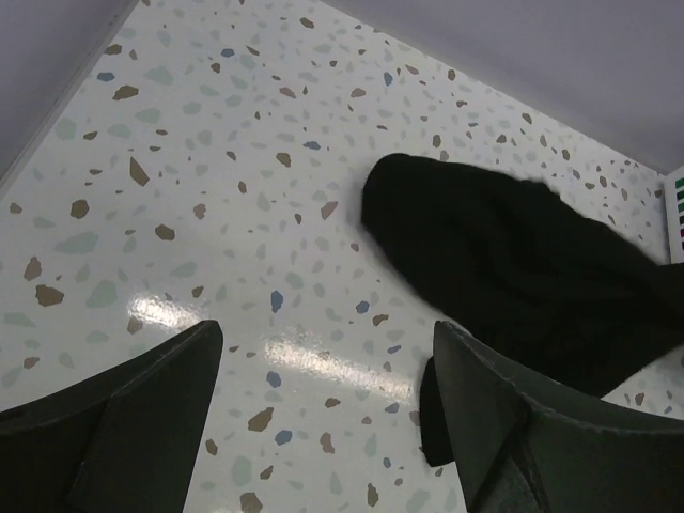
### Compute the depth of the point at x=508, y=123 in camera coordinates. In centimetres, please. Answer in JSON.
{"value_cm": 58.2}

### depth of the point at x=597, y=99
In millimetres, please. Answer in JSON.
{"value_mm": 600}

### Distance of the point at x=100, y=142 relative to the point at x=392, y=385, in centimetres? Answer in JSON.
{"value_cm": 37.0}

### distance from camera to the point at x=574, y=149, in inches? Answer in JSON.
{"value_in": 24.0}

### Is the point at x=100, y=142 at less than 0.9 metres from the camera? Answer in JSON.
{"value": true}

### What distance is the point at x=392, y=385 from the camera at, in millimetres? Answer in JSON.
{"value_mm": 415}

